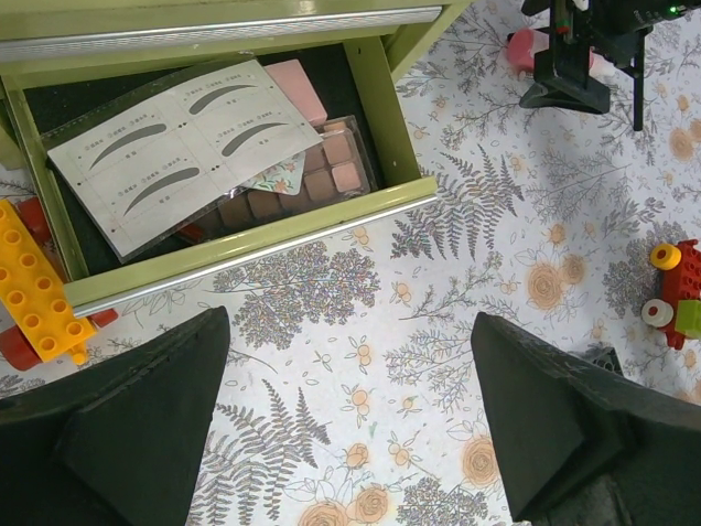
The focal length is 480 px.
With x increasing rightward, is the step dx from the image centre to the block car positive?
Options: yes | no

no

If the arm swaps the places of the block car and the card at 180,135, which way does the block car travel in the image, right or left?
Options: right | left

right

Of the two ends of the x-interval covering the card at 180,135 and the palette, which, right or left, is set by the card at 180,135?
Options: left | right

left

